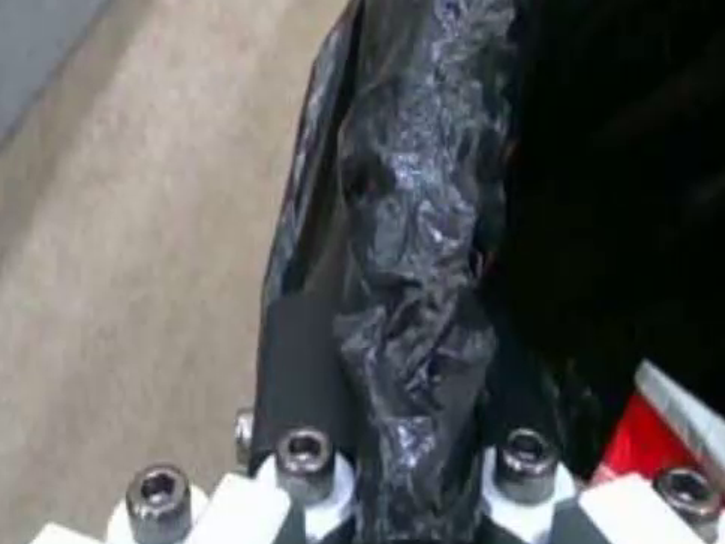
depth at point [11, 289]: 49.6 cm
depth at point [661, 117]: 21.4 cm
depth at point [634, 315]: 25.3 cm
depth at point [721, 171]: 22.5 cm
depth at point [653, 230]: 23.7 cm
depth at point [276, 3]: 61.5 cm
